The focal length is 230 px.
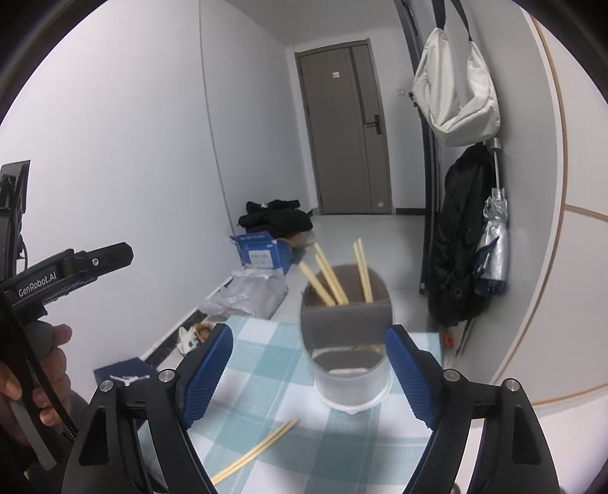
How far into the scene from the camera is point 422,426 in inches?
9.14

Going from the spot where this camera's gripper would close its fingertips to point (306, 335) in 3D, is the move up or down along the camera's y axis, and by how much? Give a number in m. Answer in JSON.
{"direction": "down", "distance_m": 0.049}

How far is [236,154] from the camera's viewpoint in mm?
1438

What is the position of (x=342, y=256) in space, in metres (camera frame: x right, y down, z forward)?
(0.233, -0.054, 1.696)

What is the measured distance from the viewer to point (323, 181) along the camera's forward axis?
8.514 ft

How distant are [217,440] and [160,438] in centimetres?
31.1

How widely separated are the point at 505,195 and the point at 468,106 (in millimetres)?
204

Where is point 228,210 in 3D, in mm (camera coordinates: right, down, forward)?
(-523, -342, 1409)

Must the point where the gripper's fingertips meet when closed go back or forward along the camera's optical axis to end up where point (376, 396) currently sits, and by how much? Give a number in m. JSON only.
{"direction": "forward", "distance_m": 0.143}

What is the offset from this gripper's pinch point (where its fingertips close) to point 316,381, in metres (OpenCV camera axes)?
(0.008, 0.128, 0.168)

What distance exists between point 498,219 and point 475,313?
0.259m

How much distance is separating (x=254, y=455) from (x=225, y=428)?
6.7 cm

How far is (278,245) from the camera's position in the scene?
1.457m

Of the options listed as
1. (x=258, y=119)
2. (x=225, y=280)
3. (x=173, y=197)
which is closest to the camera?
(x=173, y=197)

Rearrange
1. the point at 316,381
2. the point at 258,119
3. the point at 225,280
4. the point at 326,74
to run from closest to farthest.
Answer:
the point at 316,381
the point at 225,280
the point at 258,119
the point at 326,74

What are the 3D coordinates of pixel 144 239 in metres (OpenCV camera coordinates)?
(-0.757, -0.109, 0.873)

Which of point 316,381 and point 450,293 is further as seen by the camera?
point 450,293

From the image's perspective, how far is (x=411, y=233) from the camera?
6.237ft

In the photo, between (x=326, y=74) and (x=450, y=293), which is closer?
(x=450, y=293)

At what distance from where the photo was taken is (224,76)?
3.840 feet

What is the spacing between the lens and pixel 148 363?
84.5 centimetres

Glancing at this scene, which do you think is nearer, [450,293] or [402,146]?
[450,293]

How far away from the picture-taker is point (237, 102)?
1.350m

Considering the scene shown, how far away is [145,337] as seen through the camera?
86.5 centimetres

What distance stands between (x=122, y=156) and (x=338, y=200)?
89.48 inches

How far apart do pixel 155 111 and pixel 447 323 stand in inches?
58.81

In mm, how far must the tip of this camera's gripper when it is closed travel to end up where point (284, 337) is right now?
335
